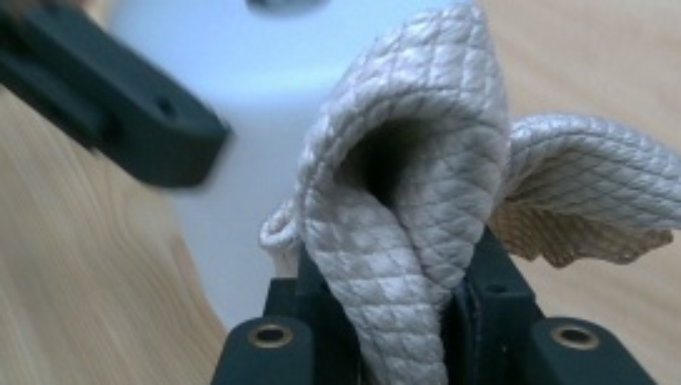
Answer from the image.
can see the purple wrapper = NO
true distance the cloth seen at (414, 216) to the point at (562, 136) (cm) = 3.1
